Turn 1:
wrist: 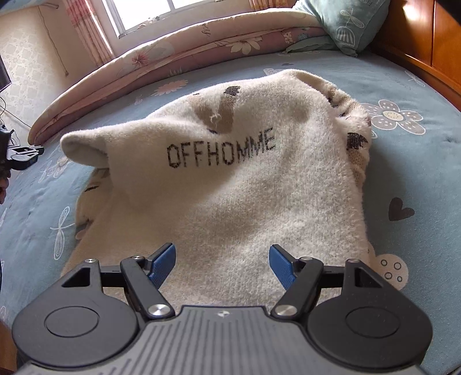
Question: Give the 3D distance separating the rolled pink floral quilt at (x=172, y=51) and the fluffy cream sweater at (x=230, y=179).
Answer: That's roughly 83.6cm.

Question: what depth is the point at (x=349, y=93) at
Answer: The point at (x=349, y=93) sits about 40.2cm away.

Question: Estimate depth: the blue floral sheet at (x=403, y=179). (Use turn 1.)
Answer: I'd say 22.4cm.

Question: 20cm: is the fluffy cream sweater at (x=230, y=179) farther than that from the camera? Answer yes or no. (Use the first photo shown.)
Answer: yes

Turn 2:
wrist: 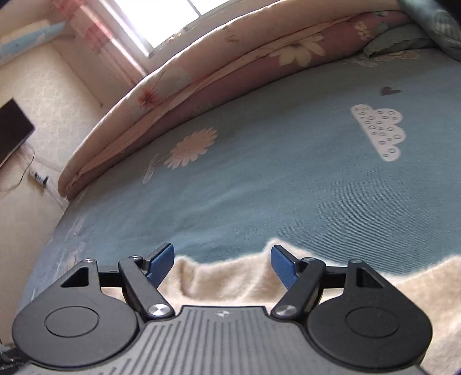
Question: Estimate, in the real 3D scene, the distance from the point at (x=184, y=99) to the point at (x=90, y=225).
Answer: I get 44.5cm.

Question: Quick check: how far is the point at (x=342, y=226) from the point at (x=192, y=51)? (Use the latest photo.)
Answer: They're about 55.9cm apart.

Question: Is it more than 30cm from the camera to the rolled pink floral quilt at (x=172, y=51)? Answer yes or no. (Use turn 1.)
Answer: yes

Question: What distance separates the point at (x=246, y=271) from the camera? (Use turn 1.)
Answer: It's about 20.3cm away.

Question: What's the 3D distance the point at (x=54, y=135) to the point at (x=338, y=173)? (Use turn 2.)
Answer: About 222.4cm apart.

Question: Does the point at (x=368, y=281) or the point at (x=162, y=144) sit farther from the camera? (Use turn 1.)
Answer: Probably the point at (x=162, y=144).

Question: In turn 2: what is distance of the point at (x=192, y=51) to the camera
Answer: Roughly 48.3cm from the viewpoint.

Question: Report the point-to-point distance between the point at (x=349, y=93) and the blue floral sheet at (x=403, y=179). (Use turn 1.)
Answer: Just about 28.5cm.

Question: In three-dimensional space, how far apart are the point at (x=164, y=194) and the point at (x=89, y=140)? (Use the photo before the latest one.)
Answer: Around 16.4cm.

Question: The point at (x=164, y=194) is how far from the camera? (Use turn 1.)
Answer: It's 28.9cm away.

